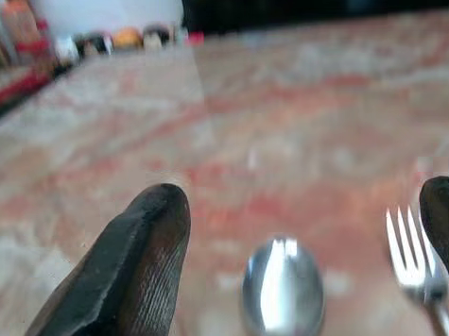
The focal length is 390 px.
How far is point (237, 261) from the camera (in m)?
0.225
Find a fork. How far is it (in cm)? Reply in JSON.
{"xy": [417, 258], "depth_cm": 20.7}
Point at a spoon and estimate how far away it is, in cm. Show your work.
Pixel: (283, 297)
Edges: (242, 317), (323, 317)
Apparent span = 323 - 242 = 81 px
Physical span: about 3.8 cm
Depth = focal length * physical span / apparent span = 390 * 3.8 / 81 = 18.3 cm
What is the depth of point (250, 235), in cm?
24.5
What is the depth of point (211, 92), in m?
0.502
